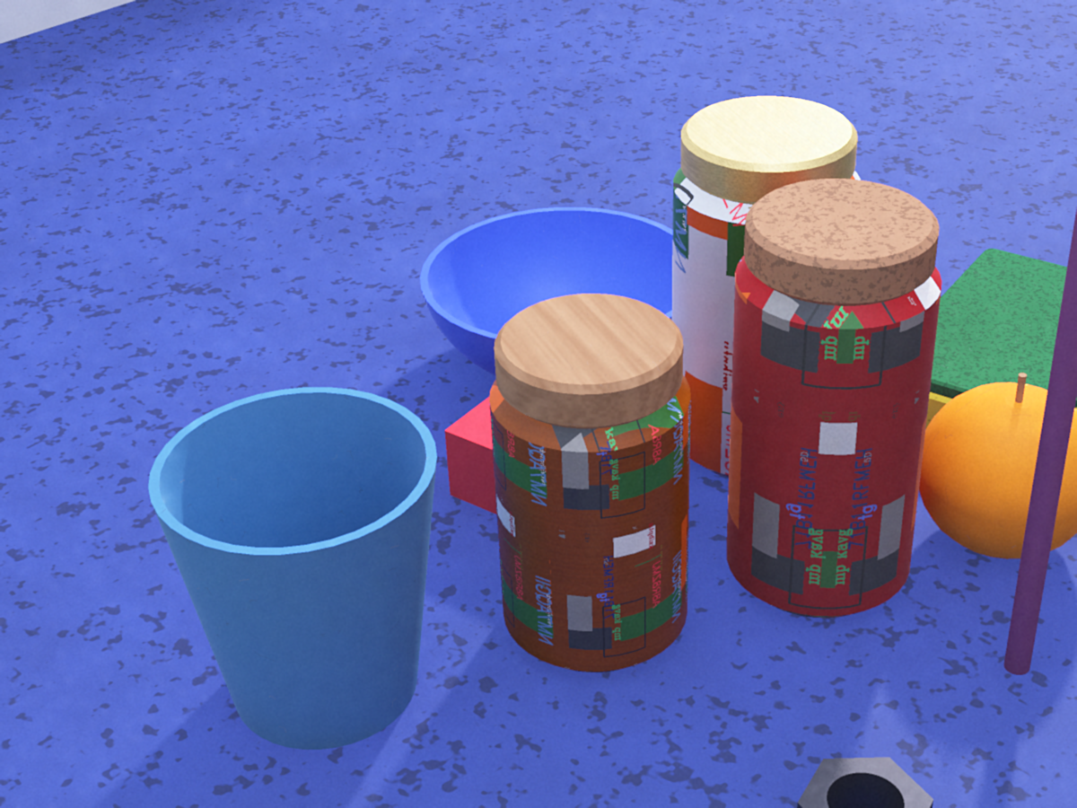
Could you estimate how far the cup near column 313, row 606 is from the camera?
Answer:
17.7 inches
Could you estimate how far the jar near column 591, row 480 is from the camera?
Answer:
18.4 inches
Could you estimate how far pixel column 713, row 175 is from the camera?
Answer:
21.0 inches
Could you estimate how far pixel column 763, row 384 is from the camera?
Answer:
19.3 inches
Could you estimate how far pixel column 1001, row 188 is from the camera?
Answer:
31.1 inches
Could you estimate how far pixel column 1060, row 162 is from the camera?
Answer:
31.9 inches
